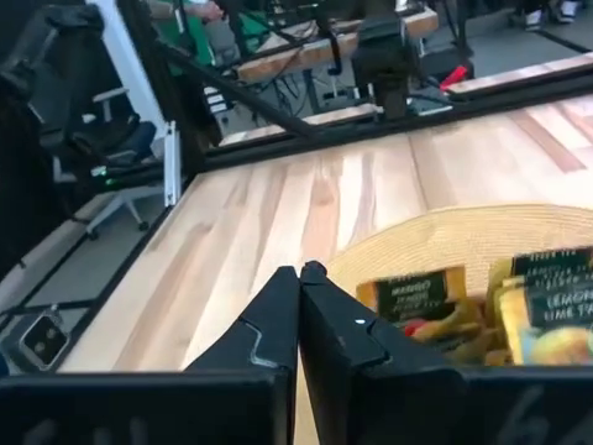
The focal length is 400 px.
The camera is separated from point (103, 240) by 258.6 centimeters.
The camera depth at point (355, 385) is 6.2 centimeters.
In this photo, of point (32, 166) and point (292, 73), the more distant one is point (32, 166).
Of point (455, 414) and point (241, 211), the more distant from the viewpoint is point (241, 211).
Seen from the camera, point (73, 108) lies at a depth of 68.0 centimeters.
